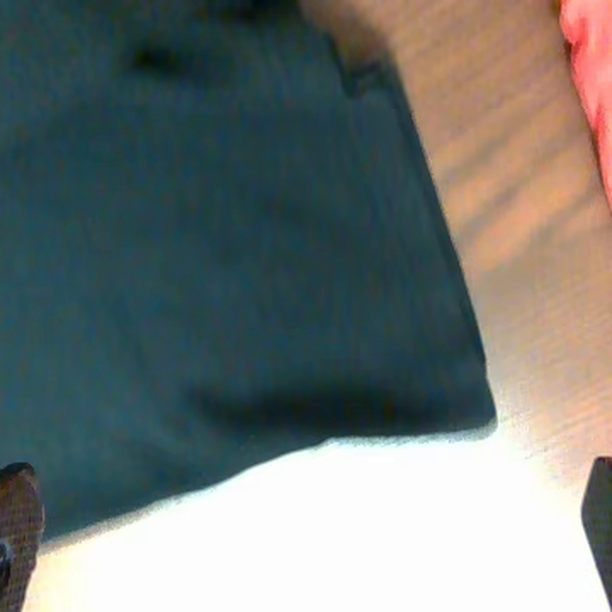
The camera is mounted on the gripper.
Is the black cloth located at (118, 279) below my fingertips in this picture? no
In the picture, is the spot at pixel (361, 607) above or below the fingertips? below
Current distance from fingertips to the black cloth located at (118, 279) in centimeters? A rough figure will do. 17
